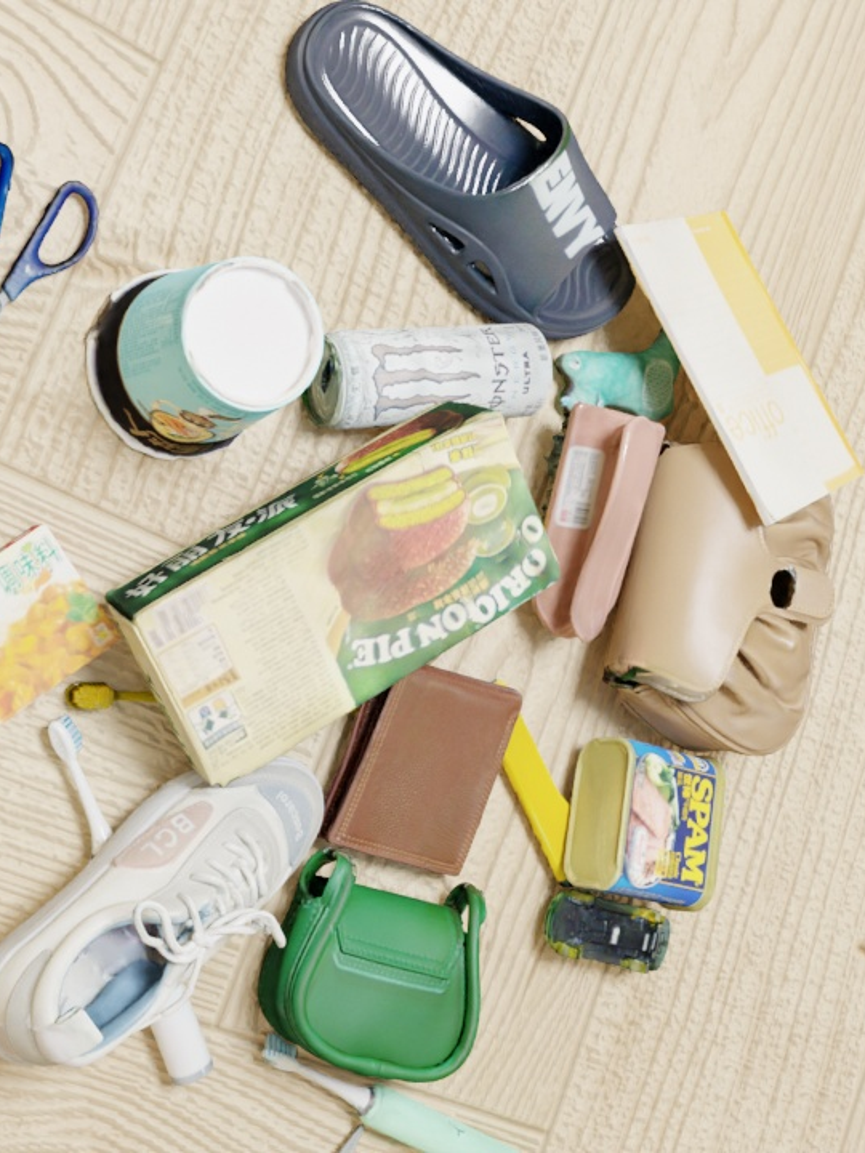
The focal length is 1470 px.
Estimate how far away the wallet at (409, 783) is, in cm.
89.0
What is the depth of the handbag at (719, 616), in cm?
95.2
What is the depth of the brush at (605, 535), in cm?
91.7
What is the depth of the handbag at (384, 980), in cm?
86.6
